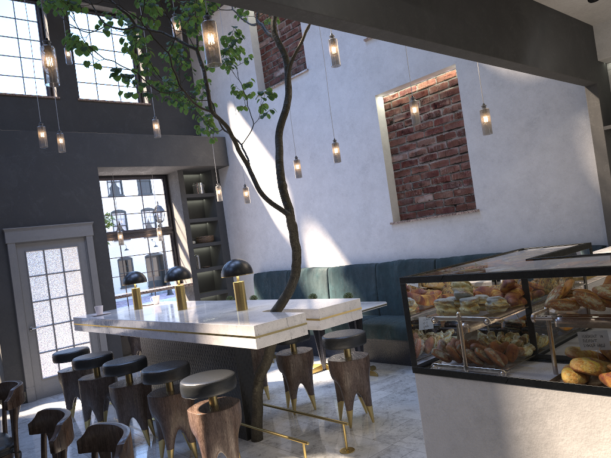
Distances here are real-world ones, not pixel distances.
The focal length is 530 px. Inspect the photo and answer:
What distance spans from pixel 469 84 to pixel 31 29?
663 centimetres

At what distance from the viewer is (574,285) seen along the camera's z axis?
6.22 ft

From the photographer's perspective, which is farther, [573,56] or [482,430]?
[573,56]

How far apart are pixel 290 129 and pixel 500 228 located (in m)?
3.54

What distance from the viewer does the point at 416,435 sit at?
3.90 m

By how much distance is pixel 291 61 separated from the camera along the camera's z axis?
3.86 metres

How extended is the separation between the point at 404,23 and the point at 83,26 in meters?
7.60

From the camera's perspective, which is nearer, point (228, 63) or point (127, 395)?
point (228, 63)

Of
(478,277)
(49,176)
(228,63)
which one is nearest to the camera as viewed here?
(478,277)

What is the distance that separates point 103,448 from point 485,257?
84.5 inches

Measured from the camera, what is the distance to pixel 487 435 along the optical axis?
2.21 m

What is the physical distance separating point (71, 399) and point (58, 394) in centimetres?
170

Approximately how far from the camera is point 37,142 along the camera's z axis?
279 inches

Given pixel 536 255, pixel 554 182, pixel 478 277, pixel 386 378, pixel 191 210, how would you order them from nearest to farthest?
1. pixel 478 277
2. pixel 536 255
3. pixel 554 182
4. pixel 386 378
5. pixel 191 210

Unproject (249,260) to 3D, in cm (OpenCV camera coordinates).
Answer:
(-95, 45, 891)

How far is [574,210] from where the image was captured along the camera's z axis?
4.93 meters

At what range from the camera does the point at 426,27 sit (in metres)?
2.84

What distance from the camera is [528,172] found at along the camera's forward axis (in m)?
5.22

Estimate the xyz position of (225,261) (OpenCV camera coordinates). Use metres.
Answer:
(-1.40, 0.48, 9.23)

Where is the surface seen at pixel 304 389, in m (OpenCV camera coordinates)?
(-0.02, 1.62, 5.52)

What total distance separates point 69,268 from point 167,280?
9.74 feet

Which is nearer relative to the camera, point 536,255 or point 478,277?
point 478,277

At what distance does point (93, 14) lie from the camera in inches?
345
